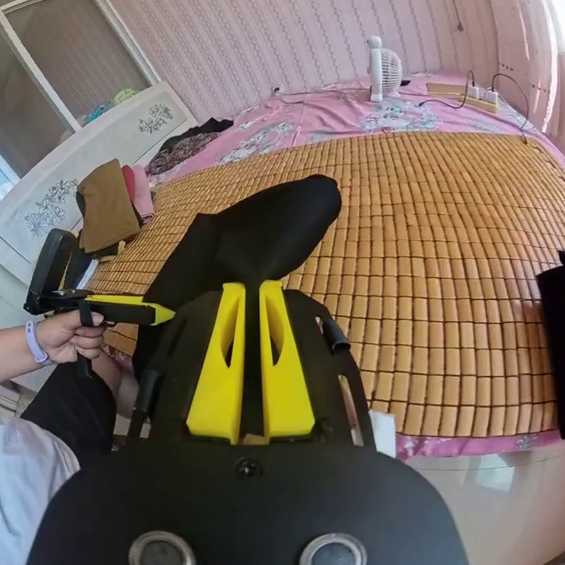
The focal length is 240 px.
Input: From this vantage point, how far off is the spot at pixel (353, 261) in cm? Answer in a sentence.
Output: Looking through the camera, the spot at pixel (353, 261) is about 43.0 cm away.
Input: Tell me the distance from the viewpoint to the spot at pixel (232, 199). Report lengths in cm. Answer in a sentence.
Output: The z-distance from the camera to the spot at pixel (232, 199) is 71.9 cm.
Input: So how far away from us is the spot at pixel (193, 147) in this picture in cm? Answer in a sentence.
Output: The camera is separated from the spot at pixel (193, 147) by 120.6 cm.
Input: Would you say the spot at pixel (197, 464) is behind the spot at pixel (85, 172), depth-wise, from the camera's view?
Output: nope
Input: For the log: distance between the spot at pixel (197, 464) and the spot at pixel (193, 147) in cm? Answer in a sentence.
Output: Going straight from the spot at pixel (197, 464) to the spot at pixel (193, 147) covers 151.1 cm.
